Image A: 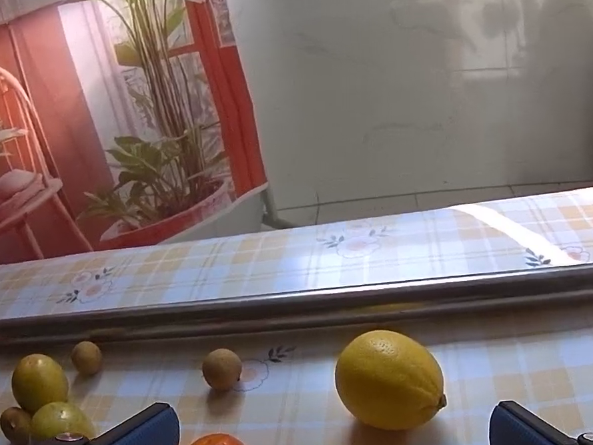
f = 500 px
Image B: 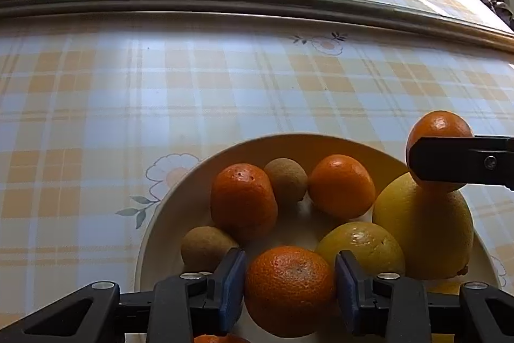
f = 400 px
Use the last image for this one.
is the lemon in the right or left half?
right
